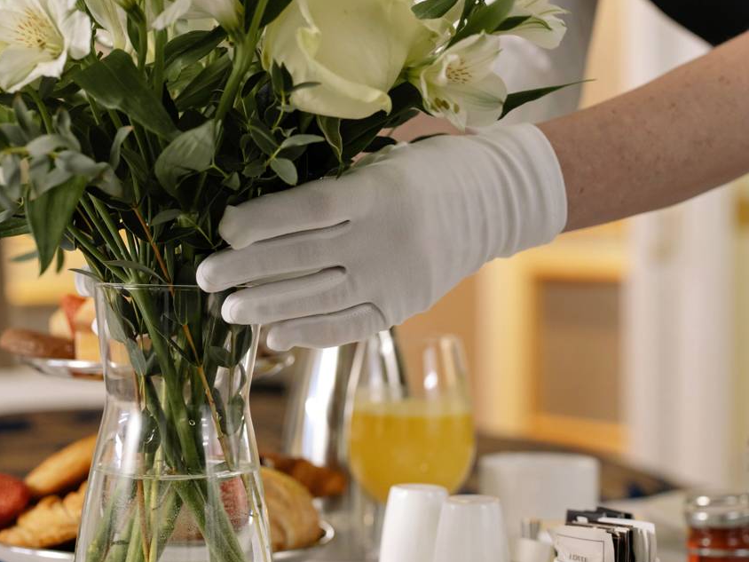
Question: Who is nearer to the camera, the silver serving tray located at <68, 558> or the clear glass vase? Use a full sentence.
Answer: In this photo, of the silver serving tray located at <68, 558> and the clear glass vase, the one closer to the camera is the clear glass vase.

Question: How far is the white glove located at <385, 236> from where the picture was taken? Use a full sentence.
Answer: The distance from the camera to the white glove located at <385, 236> is 106.1 centimeters.

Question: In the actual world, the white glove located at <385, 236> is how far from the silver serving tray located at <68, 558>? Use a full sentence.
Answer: The silver serving tray located at <68, 558> lies at a distance from the white glove located at <385, 236> of about 32.6 centimeters.

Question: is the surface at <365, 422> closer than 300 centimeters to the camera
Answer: yes

